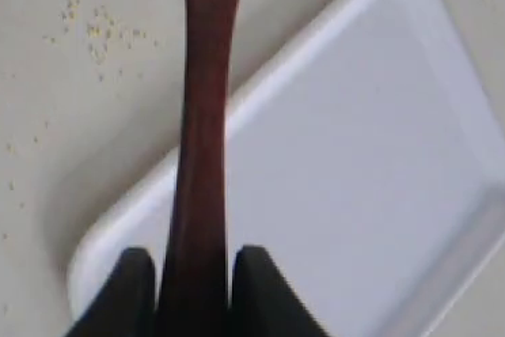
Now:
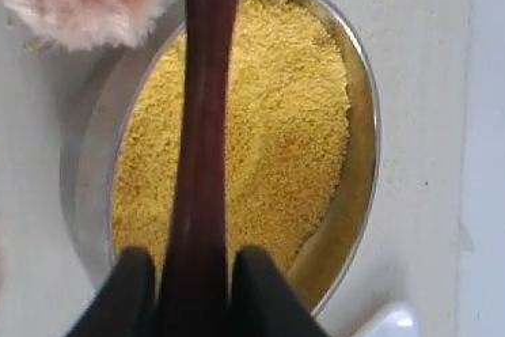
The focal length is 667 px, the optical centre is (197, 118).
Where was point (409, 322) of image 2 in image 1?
out of view
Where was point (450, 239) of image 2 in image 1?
out of view
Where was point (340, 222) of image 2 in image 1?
out of view
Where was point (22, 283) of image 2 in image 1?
out of view
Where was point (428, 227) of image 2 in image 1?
out of view
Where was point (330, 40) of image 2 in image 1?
out of view
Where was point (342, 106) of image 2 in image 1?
out of view
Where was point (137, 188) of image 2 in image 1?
out of view
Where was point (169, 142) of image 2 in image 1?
out of view
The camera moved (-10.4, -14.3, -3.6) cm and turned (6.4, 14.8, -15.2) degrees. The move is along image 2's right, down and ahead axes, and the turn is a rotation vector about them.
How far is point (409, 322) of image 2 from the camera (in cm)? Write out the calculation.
In image 1: out of view, so can't triangulate
Depth by eye: about 43.3 cm
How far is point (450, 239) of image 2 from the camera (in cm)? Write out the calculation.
In image 1: out of view, so can't triangulate
Depth by eye: about 48.0 cm
